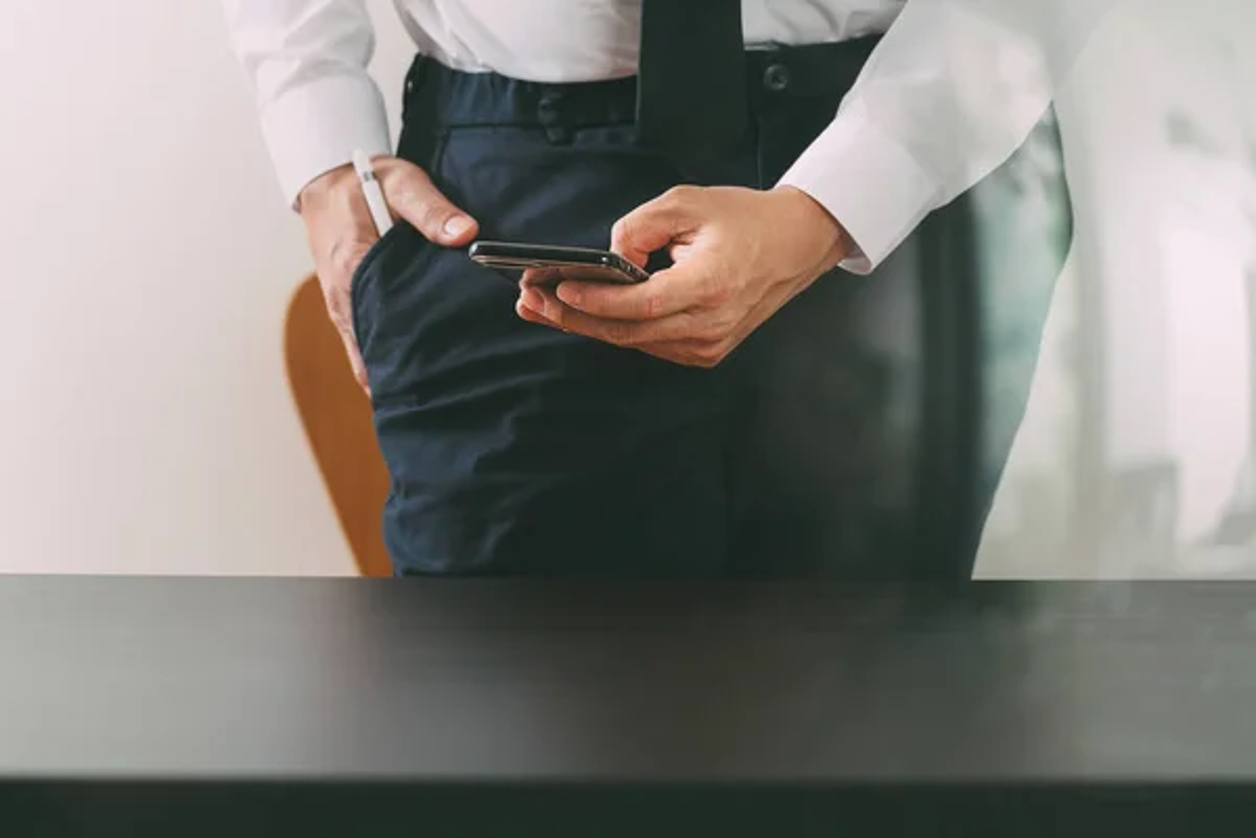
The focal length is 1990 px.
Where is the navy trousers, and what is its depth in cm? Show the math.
Location: (610, 409)
Edges: (400, 153), (966, 572)
Span in the image = √((966 - 400)² + (572 - 153)²) = 704 px
Actual span ≈ 43.9 cm
Depth = focal length · actual span / span in the image = 1990 · 43.9 / 704 = 124.1 cm
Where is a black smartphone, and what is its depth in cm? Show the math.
Location: (557, 262)
Edges: (469, 252), (647, 275)
Span in the image = √((647 - 469)² + (275 - 252)²) = 179 px
Actual span ≈ 8.5 cm
Depth = focal length · actual span / span in the image = 1990 · 8.5 / 179 = 94.5 cm
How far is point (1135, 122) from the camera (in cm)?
110.3
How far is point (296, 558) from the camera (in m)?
1.516
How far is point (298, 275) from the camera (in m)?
1.512
